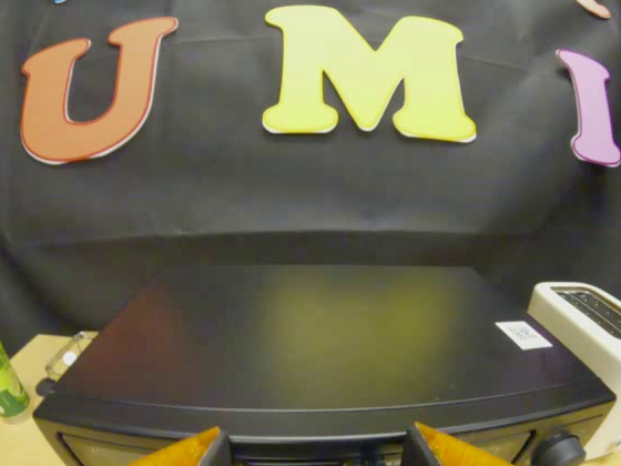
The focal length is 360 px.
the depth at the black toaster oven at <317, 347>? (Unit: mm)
190 mm
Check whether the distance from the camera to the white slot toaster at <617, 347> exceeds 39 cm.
no
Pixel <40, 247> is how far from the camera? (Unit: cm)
48.9 cm
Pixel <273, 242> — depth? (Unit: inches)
20.4 in
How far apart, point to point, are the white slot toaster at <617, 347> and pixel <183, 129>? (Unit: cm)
62.3 cm
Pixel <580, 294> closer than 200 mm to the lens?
no
